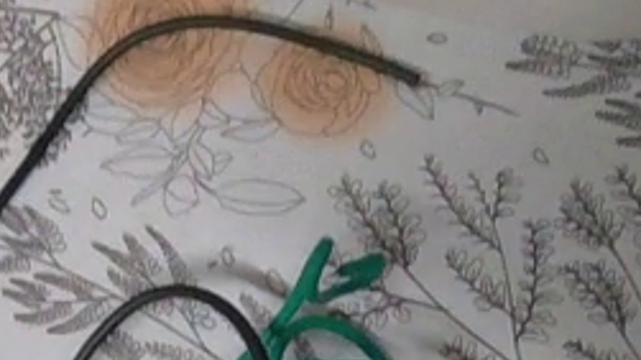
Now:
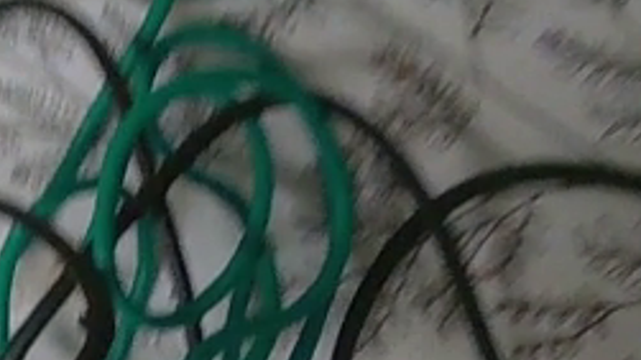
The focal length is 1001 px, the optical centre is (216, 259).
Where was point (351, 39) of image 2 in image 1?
[427, 335]
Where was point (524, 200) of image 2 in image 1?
out of view
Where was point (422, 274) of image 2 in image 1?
out of view
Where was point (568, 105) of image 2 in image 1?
out of view
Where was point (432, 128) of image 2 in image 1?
out of view
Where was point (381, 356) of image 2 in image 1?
out of view
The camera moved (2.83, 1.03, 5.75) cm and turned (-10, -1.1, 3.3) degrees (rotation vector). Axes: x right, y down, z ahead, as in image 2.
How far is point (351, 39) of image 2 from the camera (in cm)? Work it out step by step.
Match in image 1: (427, 335)
Lens distortion: small
Corrected for the turn = (427, 335) rotated by (10, 1.1, -3.3) degrees = (447, 147)
Parallax in y = 147 - 39 = 108 px
Pixels from centre = 147 - 259 = -112 px
Depth = (focal length * move down - pixels from centre * move ahead) / parallax = (1001 * 1.03 - (-112) * 5.75) / 108 = (1031.03 - (-644)) / 108 = 1675.03 / 108 = 15.5 cm
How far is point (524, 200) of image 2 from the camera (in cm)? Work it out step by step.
Match in image 1: out of view, so can't triangulate
Depth by eye ~ 15.2 cm
